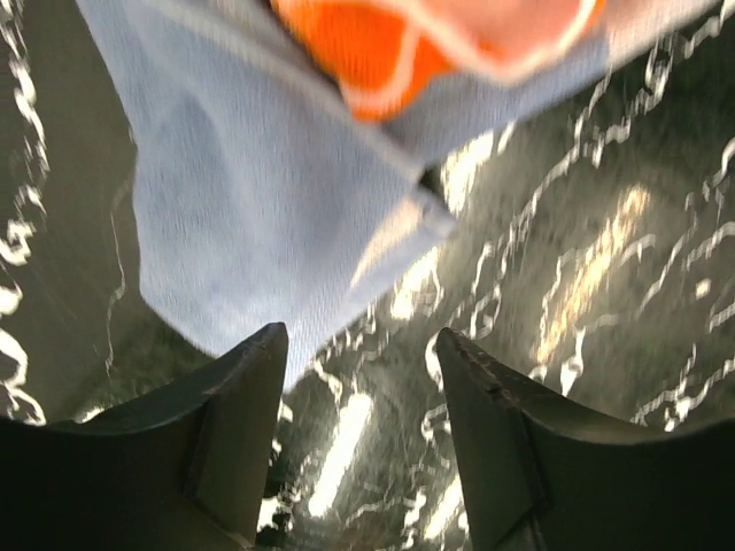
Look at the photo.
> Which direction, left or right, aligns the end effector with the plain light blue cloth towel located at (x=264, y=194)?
left
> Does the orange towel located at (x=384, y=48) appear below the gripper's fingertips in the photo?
no
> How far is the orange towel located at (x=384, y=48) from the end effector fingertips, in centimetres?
8.6cm
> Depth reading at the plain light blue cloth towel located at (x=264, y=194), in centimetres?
15.0cm
